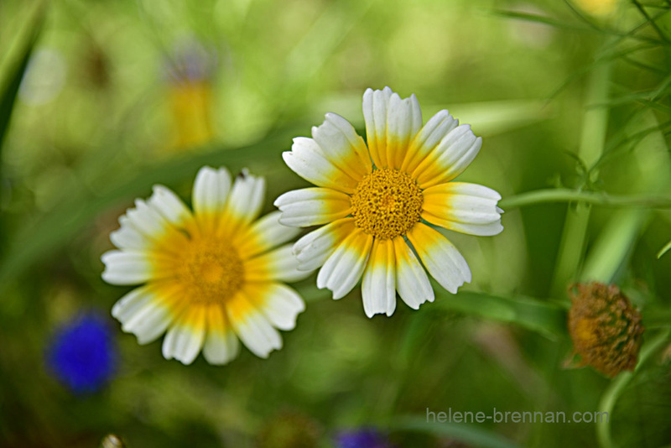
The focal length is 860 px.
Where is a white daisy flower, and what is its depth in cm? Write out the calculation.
Pixel: (387, 201)
Opposite edges: (367, 315), (406, 99)
Apparent size = sqrt((406 - 367)**2 + (315 - 99)**2) = 219 px
Actual size ~ 4.3 cm
Distance = focal length * actual size / apparent size = 860 * 4.3 / 219 = 16.9 cm
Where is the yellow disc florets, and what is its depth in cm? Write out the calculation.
Pixel: (387, 203)
Opposite edges: (354, 220), (418, 187)
Apparent size = sqrt((418 - 354)**2 + (220 - 187)**2) = 72 px
Actual size ~ 1.4 cm
Distance = focal length * actual size / apparent size = 860 * 1.4 / 72 = 16.7 cm
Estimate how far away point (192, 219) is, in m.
0.191
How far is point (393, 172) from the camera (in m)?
0.169
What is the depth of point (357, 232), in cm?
17.0
